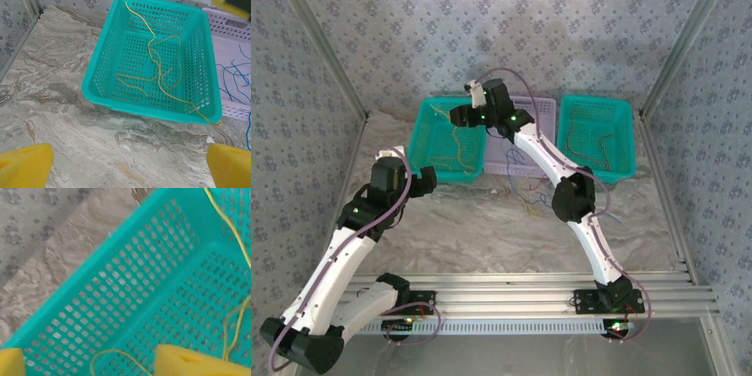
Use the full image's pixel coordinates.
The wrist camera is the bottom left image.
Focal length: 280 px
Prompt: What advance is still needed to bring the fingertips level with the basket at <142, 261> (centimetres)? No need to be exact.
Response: 22 centimetres

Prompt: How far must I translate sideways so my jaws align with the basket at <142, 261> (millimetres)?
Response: 66 millimetres right

